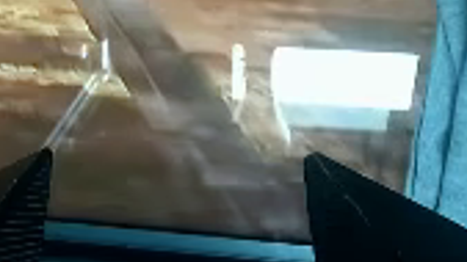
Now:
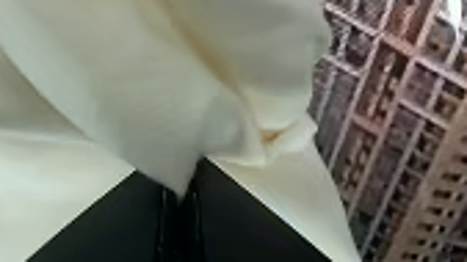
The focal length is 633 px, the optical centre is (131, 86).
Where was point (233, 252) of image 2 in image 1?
on the gripper
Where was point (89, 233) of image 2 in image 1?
on the gripper
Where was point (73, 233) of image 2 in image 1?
on the gripper
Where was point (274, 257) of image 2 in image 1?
on the gripper
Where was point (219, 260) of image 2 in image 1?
on the gripper
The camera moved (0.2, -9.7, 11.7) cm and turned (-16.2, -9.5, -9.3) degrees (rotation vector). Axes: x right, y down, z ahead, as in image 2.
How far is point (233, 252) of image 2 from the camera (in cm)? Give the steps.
Same point in image 1: it moves with the camera, so can't triangulate
Estimated depth ~ 11.4 cm
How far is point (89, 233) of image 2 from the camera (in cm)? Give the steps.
Same point in image 1: it moves with the camera, so can't triangulate
Estimated depth ~ 11.9 cm
